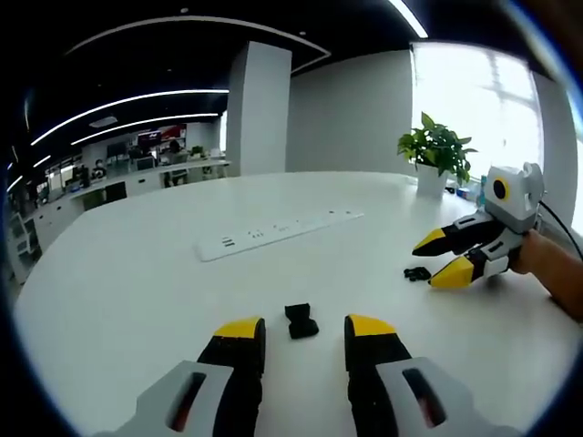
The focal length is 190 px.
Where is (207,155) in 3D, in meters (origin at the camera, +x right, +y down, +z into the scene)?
(-2.094, -1.678, 3.727)

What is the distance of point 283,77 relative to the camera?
2.02 meters

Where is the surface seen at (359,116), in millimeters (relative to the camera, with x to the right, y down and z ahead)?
(802, -1565, 2228)

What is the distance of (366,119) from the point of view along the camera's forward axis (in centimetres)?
216.9

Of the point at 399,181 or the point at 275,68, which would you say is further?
the point at 275,68

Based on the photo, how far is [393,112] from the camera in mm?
1864

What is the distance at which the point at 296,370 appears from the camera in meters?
0.10

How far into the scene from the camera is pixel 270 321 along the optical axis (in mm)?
132

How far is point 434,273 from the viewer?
187 millimetres

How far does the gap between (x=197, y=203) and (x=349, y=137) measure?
2.58 meters

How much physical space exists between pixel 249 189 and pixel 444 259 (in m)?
0.50

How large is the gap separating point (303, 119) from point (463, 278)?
11.250ft

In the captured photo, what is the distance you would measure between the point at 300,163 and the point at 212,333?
3.44 meters

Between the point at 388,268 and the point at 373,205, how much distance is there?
0.27 metres

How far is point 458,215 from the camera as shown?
1.461 ft

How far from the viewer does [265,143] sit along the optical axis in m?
2.30

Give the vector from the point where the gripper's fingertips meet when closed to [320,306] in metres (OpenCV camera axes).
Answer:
(0.018, 0.012, 0.025)

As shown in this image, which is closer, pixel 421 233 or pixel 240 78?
pixel 421 233

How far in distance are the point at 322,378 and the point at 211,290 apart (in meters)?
0.12

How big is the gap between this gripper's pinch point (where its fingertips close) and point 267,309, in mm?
33

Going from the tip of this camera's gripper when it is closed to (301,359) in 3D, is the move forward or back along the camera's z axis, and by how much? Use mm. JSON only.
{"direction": "back", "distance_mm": 21}

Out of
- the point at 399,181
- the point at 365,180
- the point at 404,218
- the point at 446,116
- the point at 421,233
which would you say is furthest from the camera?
the point at 446,116

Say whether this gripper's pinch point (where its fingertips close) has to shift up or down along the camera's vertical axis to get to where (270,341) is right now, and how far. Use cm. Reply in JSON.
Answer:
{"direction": "down", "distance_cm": 2.6}

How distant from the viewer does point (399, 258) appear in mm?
222

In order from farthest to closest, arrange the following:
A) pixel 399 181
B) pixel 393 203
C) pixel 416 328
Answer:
1. pixel 399 181
2. pixel 393 203
3. pixel 416 328

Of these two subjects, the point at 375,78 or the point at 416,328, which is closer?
the point at 416,328

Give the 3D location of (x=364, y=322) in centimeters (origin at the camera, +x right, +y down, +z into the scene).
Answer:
(3.6, 5.2, 9.6)
